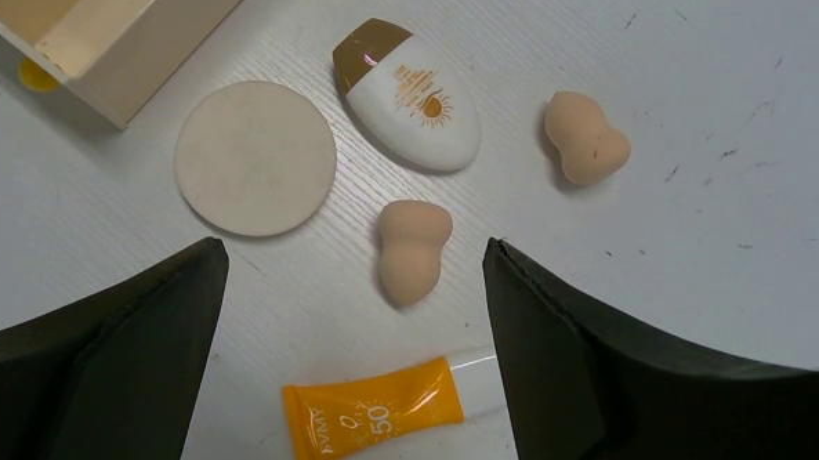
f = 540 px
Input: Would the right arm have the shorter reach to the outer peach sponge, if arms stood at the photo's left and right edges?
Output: yes
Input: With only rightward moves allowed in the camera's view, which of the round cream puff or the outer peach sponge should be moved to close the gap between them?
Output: the round cream puff
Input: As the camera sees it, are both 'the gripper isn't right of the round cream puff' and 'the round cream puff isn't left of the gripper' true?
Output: no
